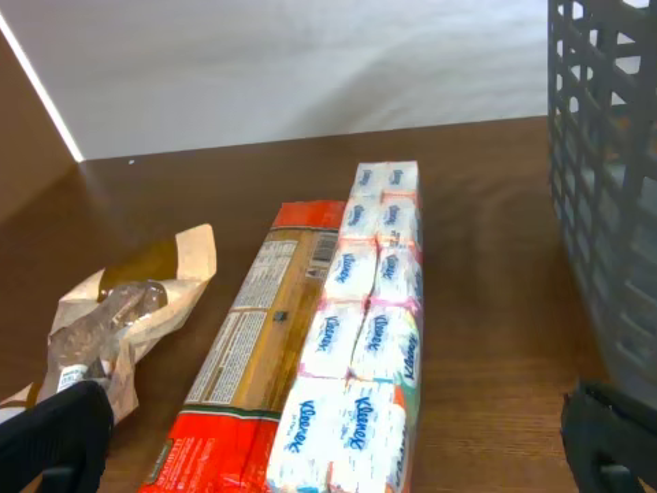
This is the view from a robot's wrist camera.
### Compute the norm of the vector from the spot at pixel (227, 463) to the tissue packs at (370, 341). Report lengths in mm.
They're about 98 millimetres apart.

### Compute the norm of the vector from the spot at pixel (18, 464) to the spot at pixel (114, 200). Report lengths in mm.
They're about 577 millimetres apart.

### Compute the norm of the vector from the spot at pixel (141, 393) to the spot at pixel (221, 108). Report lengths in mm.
They're about 437 millimetres apart.

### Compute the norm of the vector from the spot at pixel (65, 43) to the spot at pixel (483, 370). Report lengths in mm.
They're about 673 millimetres apart.

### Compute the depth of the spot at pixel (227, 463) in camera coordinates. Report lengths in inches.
It's roughly 9.2 inches from the lens.

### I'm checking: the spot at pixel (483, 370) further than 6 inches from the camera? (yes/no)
Yes

